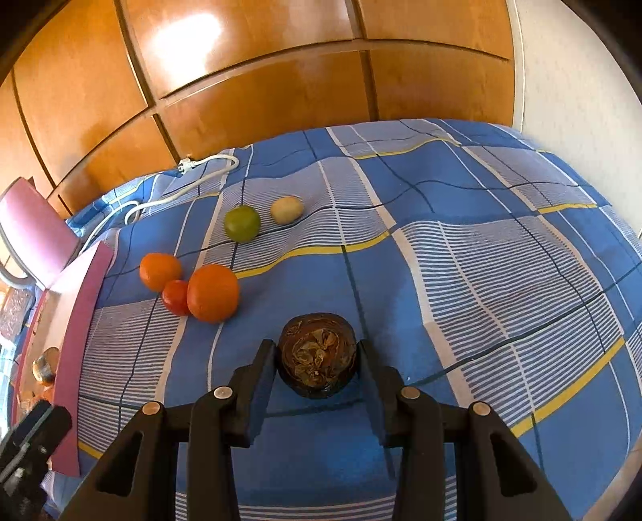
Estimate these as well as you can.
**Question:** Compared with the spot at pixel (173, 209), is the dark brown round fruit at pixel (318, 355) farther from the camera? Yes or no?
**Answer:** no

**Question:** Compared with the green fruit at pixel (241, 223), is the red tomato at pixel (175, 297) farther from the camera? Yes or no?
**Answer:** no

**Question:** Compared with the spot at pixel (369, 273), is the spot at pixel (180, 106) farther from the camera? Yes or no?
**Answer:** yes

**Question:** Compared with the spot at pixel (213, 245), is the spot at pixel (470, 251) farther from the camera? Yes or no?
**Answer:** no

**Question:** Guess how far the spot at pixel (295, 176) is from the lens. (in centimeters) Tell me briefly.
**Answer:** The spot at pixel (295, 176) sits about 26.7 cm away.

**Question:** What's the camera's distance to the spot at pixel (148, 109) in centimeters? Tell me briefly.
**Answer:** The depth is 29.8 cm.

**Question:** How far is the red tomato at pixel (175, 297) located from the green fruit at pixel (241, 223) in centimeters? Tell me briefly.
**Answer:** approx 8.1 cm

